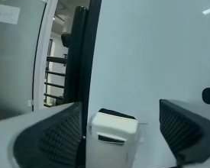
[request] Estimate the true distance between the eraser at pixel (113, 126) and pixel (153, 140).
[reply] 4.9 inches
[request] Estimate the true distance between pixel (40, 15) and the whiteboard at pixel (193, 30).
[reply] 64.8 inches
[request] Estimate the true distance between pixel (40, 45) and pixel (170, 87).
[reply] 61.2 inches
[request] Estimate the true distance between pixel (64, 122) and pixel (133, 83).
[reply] 5.2 inches
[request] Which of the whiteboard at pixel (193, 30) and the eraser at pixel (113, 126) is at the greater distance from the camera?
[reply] The whiteboard
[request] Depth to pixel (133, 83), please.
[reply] 7.3 inches
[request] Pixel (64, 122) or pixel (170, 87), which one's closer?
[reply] Pixel (64, 122)
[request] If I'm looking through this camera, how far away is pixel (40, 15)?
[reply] 47.8 inches
